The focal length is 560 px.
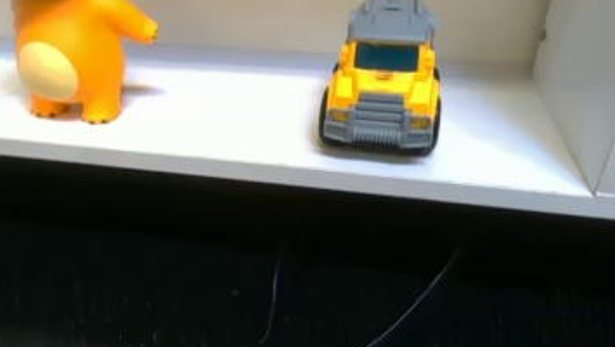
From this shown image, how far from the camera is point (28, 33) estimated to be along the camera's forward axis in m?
0.310

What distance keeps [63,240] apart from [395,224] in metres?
0.243

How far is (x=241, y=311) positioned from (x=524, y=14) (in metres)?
0.300

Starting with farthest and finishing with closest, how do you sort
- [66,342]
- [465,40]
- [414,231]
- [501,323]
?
[465,40]
[414,231]
[501,323]
[66,342]

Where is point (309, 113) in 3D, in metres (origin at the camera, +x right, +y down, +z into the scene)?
(0.000, -0.038, 0.365)

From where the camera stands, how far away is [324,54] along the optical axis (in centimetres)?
47.1

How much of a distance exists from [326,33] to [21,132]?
25.0 cm

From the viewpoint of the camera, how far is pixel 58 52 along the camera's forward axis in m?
0.312

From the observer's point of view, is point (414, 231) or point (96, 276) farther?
point (414, 231)

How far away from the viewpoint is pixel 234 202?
439 mm

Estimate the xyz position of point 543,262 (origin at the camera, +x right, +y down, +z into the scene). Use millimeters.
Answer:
(154, 60, 388)

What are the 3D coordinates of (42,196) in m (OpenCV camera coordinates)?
(-0.216, 0.019, 0.435)

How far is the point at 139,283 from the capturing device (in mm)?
350

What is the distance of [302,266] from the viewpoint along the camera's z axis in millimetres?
373

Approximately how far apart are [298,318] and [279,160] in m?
0.096

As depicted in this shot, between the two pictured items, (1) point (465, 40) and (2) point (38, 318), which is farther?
(1) point (465, 40)

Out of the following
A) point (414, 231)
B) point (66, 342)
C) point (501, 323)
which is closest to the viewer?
point (66, 342)

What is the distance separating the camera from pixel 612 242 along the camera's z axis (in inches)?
16.14

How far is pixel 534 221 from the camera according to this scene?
0.428 metres

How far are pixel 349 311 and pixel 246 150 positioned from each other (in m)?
0.114

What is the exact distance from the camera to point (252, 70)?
0.435 meters

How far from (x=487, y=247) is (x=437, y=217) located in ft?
0.142
